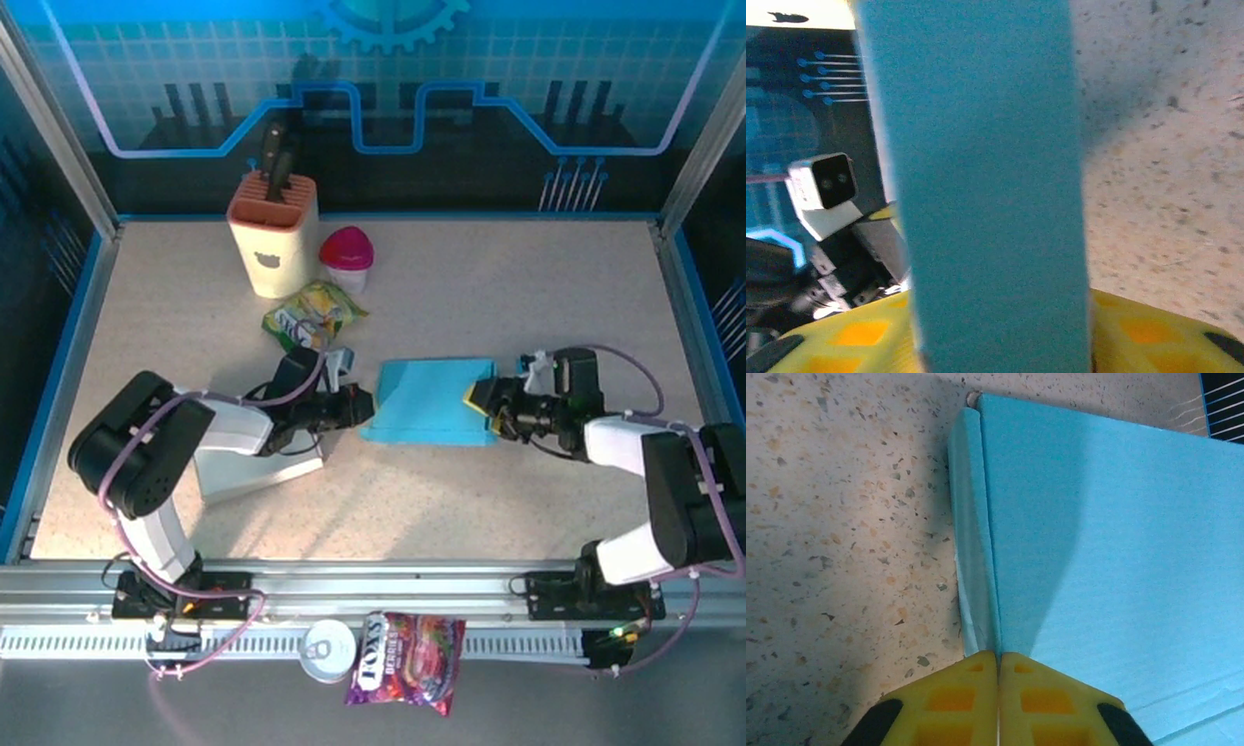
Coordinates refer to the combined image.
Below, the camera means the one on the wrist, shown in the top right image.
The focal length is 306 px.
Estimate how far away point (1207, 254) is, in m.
0.094
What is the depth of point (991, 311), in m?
0.062
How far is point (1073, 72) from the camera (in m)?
0.057
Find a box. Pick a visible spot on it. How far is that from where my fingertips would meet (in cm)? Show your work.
Where the fingertips would meet: at (1000, 302), depth ~ 9.3 cm
Box: at (980, 156), depth ~ 5.6 cm
Ahead = object depth - fingertip depth = 5.6 - 9.3 = -3.7 cm
Right of the fingertips ~ -0.4 cm
Down from the fingertips ~ -4.1 cm
Total distance = sqrt(ahead**2 + right**2 + down**2) = sqrt((-3.7)**2 + (-0.4)**2 + (-4.1)**2) = 5.5 cm
